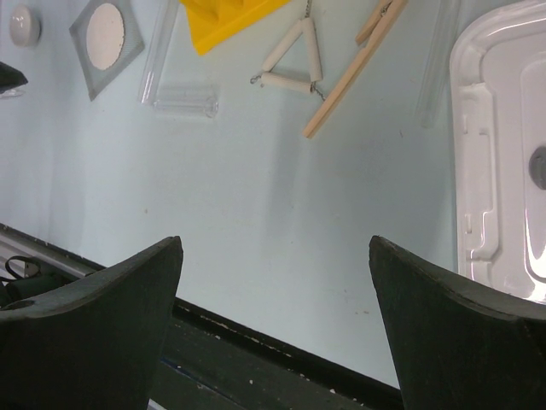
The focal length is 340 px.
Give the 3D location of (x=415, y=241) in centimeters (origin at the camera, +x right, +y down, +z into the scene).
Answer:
(11.1, 2.7, 26.8)

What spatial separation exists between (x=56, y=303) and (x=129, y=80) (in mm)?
426

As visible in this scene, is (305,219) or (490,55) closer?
(490,55)

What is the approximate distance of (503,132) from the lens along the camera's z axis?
9.12 inches

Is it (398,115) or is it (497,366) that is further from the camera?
(398,115)

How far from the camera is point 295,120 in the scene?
31.7 cm

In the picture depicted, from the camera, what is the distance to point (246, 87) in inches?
13.49

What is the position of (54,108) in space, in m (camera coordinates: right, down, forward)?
(-0.353, -0.156, 0.523)

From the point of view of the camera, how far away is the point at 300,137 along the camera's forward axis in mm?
315

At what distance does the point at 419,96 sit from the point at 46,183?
0.567 metres

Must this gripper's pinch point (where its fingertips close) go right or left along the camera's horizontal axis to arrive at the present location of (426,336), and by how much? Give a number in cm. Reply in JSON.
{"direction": "right", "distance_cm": 4.3}

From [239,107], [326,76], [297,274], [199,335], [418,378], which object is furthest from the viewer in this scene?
[199,335]

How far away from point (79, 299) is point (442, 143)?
0.849 ft

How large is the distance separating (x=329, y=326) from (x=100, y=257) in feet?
1.144

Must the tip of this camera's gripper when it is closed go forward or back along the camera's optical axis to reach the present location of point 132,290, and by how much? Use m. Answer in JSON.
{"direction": "back", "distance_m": 0.051}

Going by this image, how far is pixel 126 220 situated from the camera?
0.443m

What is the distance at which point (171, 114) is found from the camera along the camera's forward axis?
0.397m

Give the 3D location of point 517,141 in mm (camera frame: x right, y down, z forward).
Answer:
(166, -45, 228)

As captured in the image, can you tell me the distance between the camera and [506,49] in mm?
229

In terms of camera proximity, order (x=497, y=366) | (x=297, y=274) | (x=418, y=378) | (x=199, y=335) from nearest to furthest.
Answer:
(x=497, y=366), (x=418, y=378), (x=297, y=274), (x=199, y=335)

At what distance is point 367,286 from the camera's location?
288mm

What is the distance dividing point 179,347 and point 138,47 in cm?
37.6

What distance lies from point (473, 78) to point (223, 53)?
9.56 inches

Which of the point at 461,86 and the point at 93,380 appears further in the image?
the point at 461,86

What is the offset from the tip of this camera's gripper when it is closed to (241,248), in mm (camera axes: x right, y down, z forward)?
(-36, 27, 203)

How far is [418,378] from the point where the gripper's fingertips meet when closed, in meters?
0.076

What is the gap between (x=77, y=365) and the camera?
0.236ft
